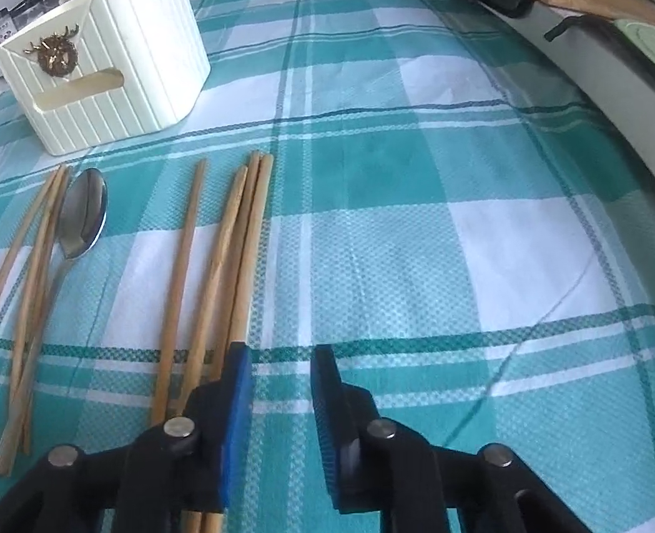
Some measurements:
the point at (230, 528) range from camera: 11.3 centimetres
the point at (165, 202) depth: 22.0 centimetres
depth reading for the point at (51, 430): 13.4 centimetres
